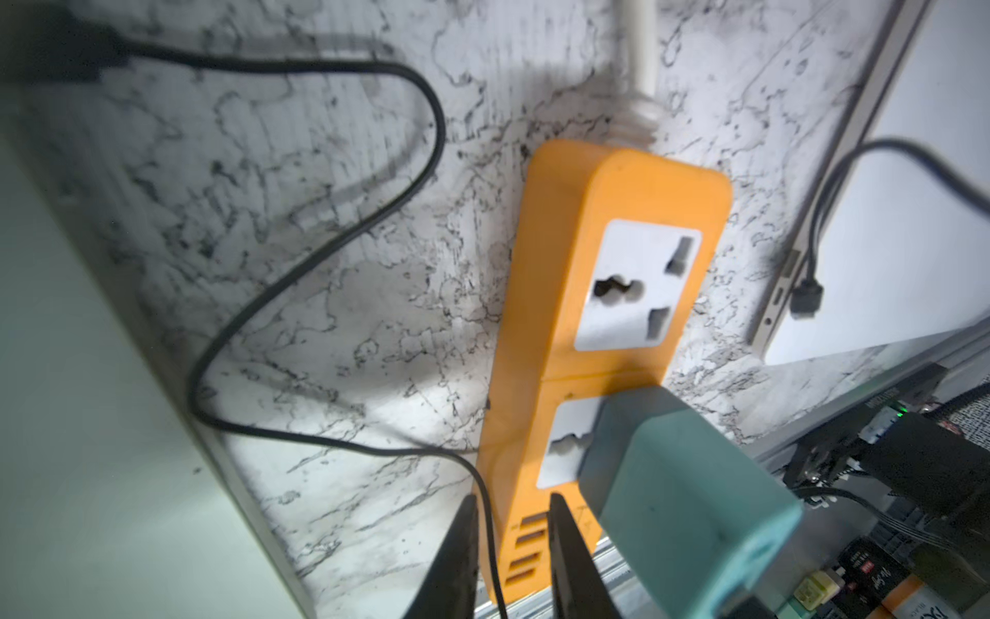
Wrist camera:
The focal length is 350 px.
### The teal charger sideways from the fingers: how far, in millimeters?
right 42 mm

